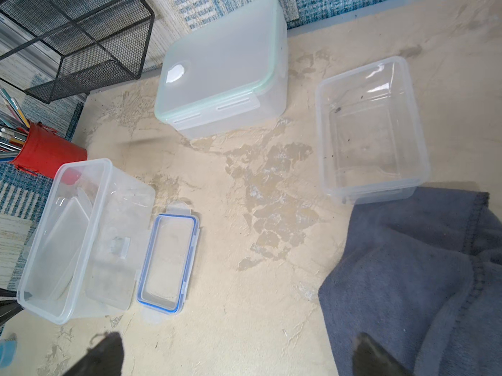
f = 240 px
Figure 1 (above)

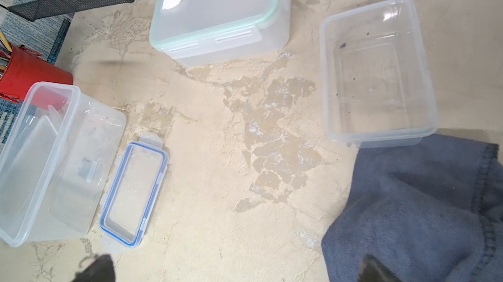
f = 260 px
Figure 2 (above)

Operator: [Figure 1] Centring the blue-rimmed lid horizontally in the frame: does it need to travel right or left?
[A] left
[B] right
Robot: [B]
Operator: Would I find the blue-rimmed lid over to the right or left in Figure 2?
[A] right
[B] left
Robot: [B]
